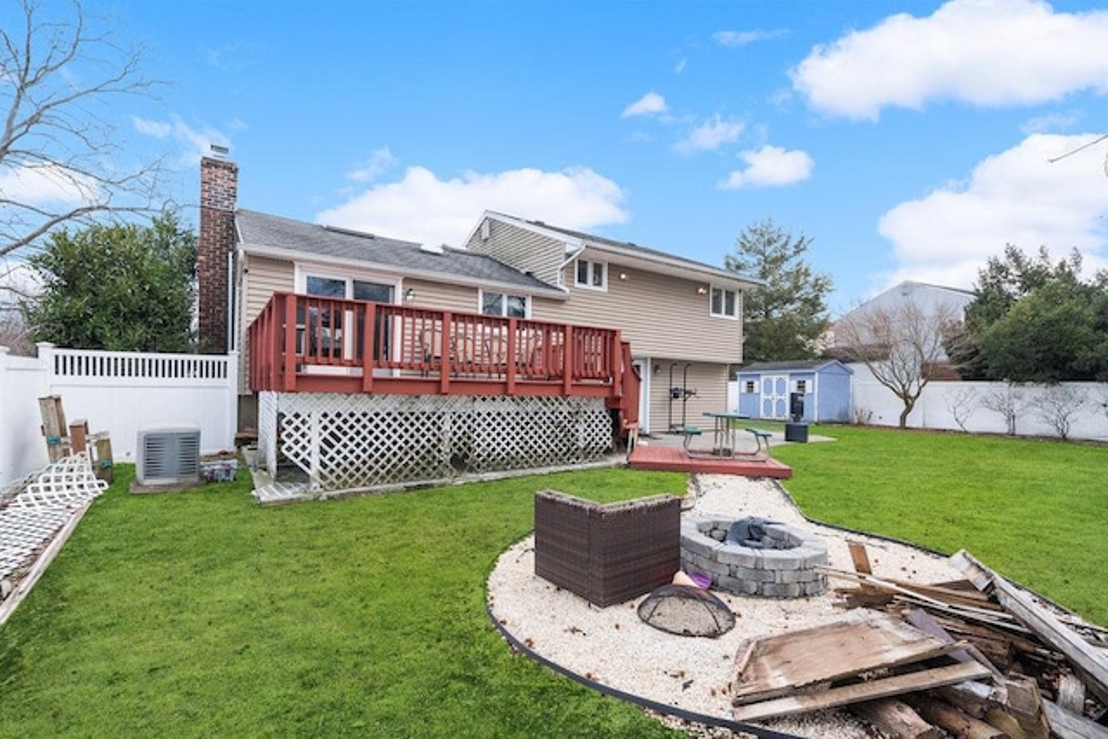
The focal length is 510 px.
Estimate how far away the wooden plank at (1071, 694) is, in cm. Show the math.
Endpoints: (1071, 674), (1071, 711)
True span ≈ 18.1 cm
Span in the image = 711 - 674 = 37 px
Distance from the camera = focal length * true span / span in the image = 510 * 18.1 / 37 = 249.5 cm
